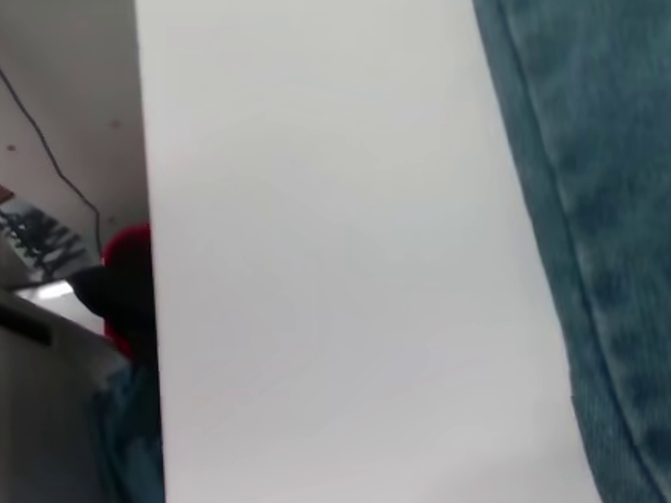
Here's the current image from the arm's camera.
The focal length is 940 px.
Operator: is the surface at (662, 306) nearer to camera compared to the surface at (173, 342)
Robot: yes
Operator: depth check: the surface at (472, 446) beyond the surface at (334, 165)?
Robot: no
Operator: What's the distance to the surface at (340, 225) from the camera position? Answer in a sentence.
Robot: It's about 25.2 cm away.
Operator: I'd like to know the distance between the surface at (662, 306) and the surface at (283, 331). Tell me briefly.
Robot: Roughly 9.5 cm in a straight line.
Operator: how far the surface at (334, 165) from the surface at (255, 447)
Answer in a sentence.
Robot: I'd say 7.8 cm.
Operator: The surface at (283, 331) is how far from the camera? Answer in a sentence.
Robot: I'd say 24.6 cm.
